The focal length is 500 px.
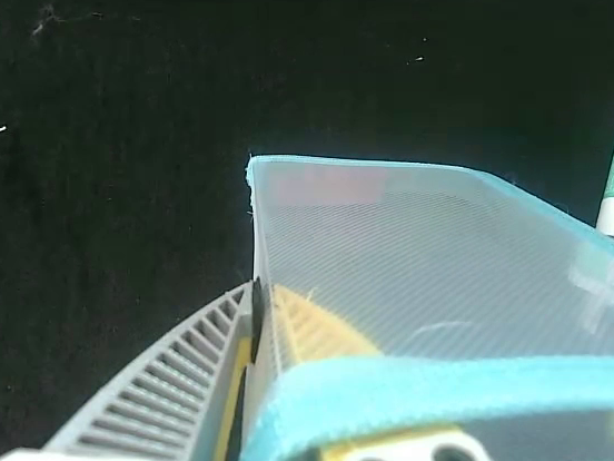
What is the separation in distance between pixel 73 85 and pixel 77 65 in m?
0.014

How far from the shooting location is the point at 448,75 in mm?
319

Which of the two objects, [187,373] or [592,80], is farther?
[592,80]

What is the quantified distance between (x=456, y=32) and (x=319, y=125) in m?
0.103

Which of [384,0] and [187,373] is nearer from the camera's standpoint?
[187,373]

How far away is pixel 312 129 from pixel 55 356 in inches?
9.11

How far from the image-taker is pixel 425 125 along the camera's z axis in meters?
0.324

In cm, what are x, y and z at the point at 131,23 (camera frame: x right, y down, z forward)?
(-12.1, -14.3, 35.2)

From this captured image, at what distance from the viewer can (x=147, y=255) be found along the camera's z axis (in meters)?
0.347

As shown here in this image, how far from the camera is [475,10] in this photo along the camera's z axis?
310 millimetres

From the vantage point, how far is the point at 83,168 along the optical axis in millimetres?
346

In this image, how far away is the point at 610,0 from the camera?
0.300 metres

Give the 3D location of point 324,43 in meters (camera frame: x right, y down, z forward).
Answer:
(0.011, -0.122, 0.332)

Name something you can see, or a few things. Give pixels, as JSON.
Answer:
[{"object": "pouch", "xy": [434, 256]}]

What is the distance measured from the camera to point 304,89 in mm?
339

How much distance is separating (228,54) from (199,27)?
2.8cm

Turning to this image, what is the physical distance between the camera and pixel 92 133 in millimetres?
346
